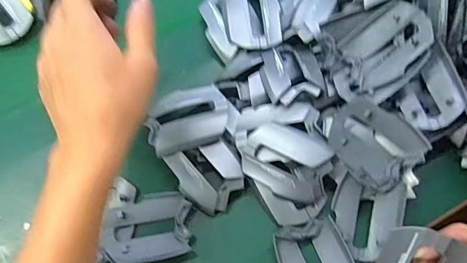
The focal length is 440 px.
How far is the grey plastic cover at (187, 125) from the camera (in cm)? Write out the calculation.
Opposite edges: (148, 139), (239, 114)
True size ≈ 8.8 cm
Apparent size = √((239 - 148)² + (139 - 114)²) = 94 px
Depth = focal length × true size / apparent size = 440 × 8.8 / 94 = 41.2 cm
